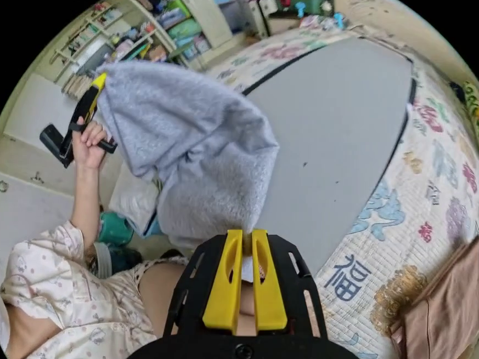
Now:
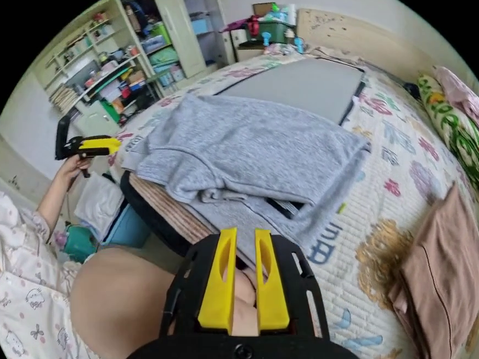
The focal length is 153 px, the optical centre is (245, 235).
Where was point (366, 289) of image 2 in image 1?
[375, 321]
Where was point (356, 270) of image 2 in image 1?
[371, 307]
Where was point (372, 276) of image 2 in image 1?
[382, 313]
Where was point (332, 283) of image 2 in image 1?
[350, 315]
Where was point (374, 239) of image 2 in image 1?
[394, 284]
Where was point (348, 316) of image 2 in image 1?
[356, 338]
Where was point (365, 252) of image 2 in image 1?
[382, 294]
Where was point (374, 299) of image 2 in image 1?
[379, 329]
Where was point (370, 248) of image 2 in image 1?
[388, 290]
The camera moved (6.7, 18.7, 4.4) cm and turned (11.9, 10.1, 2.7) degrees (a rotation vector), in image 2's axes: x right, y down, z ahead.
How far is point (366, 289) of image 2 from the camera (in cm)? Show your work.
Same point in image 1: (375, 321)
Lens distortion: too large to triangulate
Depth by eye ≈ 28.2 cm
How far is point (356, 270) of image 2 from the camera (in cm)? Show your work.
Same point in image 1: (371, 307)
Lens distortion: too large to triangulate
Depth by eye ≈ 30.0 cm
